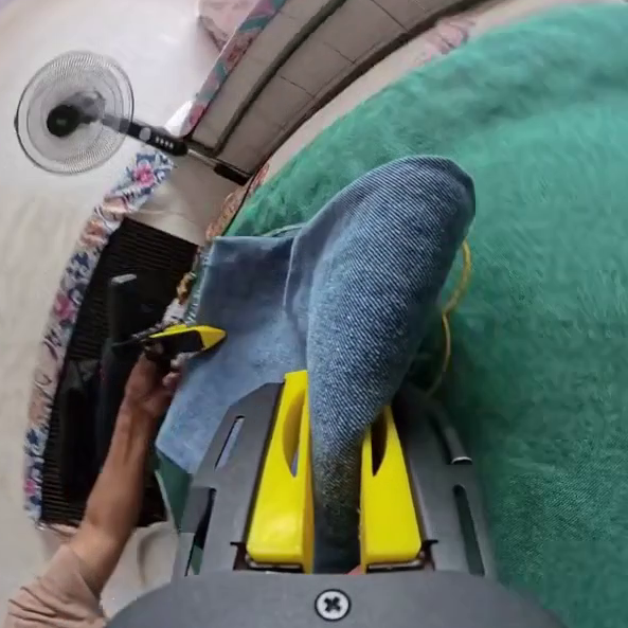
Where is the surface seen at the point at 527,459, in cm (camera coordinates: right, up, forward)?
(11.7, -7.4, 12.1)

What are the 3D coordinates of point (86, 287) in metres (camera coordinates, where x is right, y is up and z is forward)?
(-1.090, 0.179, 1.222)

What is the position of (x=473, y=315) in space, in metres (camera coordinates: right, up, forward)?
(0.109, 0.003, 0.187)

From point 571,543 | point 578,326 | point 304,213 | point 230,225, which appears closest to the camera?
point 571,543

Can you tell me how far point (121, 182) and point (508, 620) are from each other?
6.318 ft

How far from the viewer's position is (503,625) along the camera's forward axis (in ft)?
0.080

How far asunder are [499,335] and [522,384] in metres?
0.037

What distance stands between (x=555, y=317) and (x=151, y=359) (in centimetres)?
41.8

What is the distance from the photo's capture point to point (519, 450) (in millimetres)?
127

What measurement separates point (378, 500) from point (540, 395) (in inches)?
5.14

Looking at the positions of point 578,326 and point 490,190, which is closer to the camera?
point 578,326

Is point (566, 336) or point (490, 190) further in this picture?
point (490, 190)

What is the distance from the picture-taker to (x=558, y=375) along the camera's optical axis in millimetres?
126

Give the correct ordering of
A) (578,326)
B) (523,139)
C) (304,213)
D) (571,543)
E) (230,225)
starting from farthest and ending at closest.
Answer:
(230,225)
(304,213)
(523,139)
(578,326)
(571,543)

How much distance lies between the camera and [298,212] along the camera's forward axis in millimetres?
547

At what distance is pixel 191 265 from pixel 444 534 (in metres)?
1.668

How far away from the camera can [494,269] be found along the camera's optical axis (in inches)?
7.29

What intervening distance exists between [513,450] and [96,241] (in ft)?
5.604

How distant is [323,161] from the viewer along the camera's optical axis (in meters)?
0.516

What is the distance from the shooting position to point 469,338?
18.3cm

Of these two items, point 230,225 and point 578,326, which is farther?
point 230,225

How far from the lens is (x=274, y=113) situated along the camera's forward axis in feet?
4.522

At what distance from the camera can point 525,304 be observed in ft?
0.518
